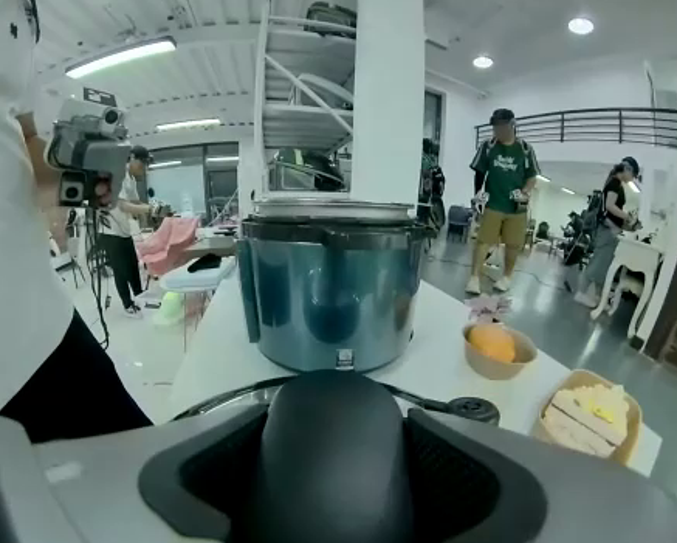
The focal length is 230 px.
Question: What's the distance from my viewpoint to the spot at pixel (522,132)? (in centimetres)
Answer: Roughly 499.7cm

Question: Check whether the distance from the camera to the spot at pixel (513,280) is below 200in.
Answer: Yes

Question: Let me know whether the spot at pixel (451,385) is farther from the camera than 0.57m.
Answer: No

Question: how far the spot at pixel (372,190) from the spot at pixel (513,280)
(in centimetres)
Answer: Roughly 268.2cm

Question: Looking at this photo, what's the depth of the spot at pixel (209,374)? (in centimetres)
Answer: Roughly 27.6cm

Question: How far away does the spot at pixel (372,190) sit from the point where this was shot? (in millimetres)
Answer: Roughly 994mm

